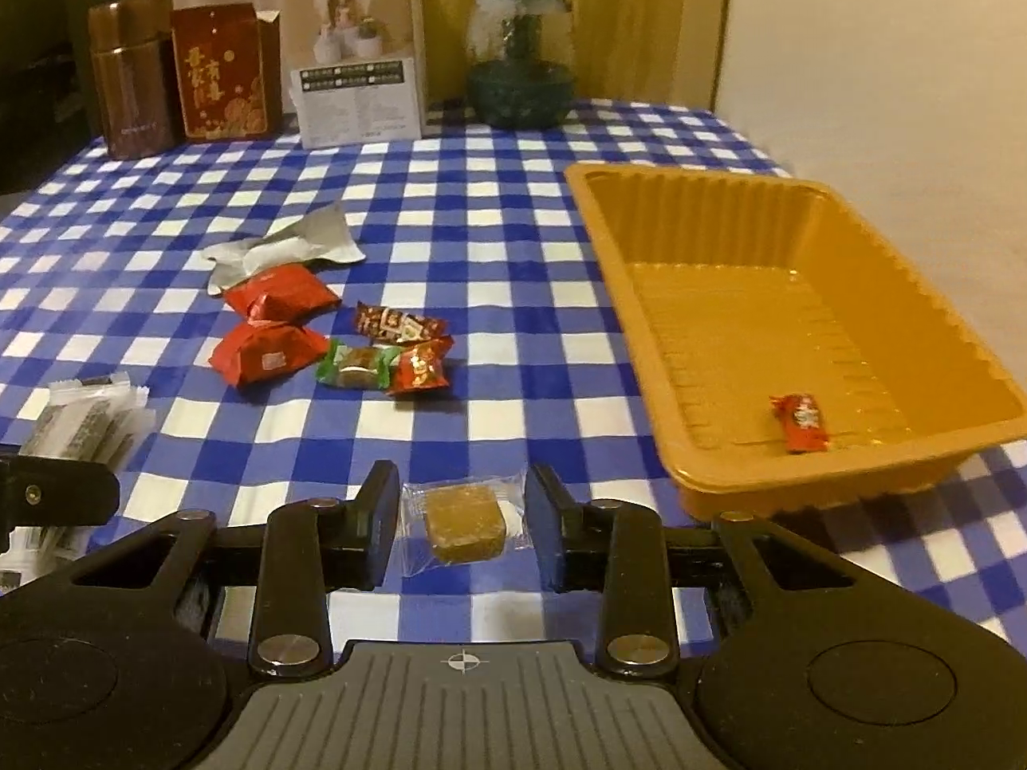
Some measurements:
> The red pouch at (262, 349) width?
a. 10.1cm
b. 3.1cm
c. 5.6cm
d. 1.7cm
b. 3.1cm
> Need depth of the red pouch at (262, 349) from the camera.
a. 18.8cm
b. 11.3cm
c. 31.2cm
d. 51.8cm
c. 31.2cm
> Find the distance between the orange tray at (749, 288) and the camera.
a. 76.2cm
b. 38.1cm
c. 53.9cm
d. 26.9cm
b. 38.1cm
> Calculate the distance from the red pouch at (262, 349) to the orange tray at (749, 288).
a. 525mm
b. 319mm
b. 319mm
